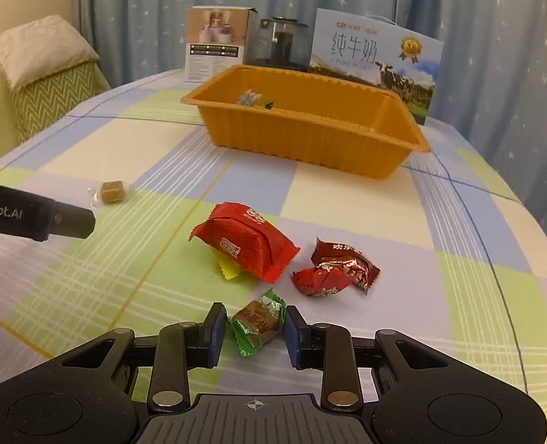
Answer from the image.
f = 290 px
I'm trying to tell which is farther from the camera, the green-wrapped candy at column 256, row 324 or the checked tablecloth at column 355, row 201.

The checked tablecloth.

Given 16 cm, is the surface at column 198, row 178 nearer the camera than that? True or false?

False.

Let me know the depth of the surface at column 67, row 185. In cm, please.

26.0 cm.

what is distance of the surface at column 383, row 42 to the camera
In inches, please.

20.0 in.

